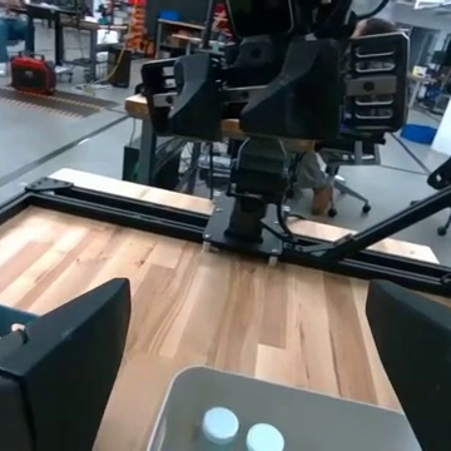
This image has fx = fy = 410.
[INFO] remaining stroke from fingertips to the bottle at <219, 421>: 5.3 inches
[INFO] TCP lateral offset to the bottle at <219, 421>: 0.4 inches left
